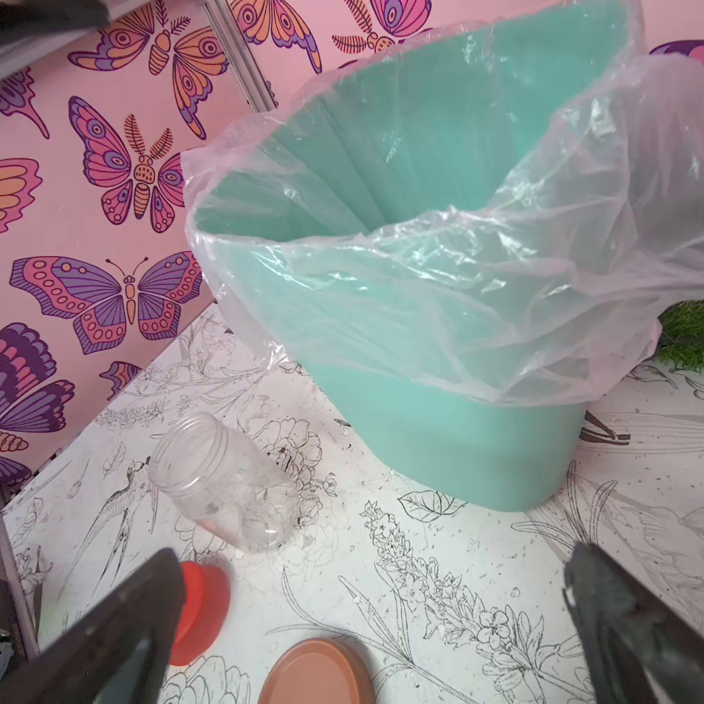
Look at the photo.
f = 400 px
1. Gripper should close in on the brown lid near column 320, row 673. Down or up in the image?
down
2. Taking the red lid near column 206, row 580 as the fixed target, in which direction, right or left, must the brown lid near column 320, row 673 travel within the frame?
left
